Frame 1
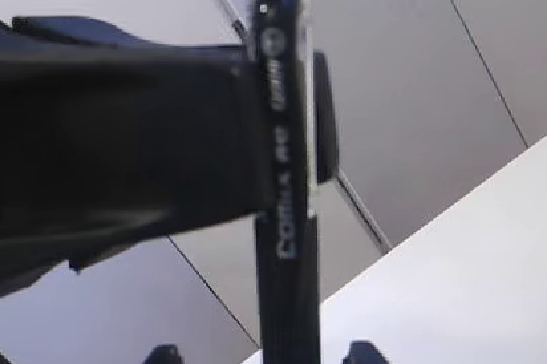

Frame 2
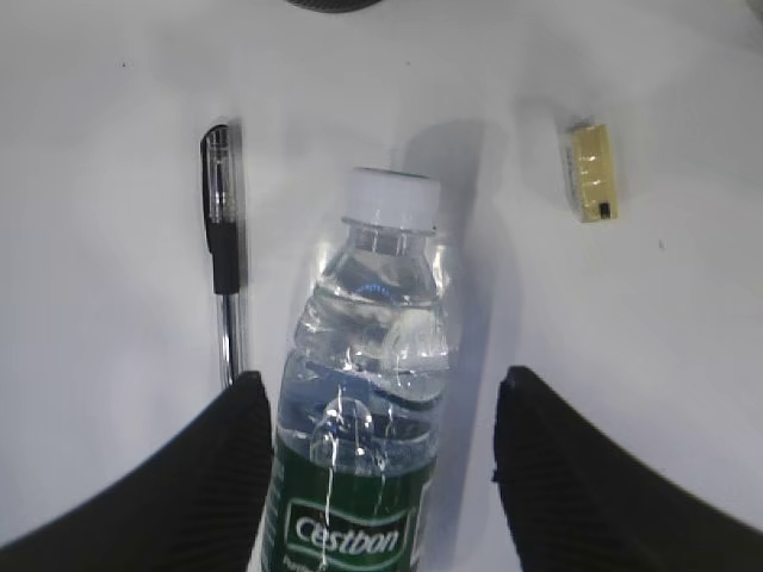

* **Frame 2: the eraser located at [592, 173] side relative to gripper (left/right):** Right
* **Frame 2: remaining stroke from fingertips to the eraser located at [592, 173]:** 4 in
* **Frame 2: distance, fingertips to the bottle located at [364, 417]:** 3 in
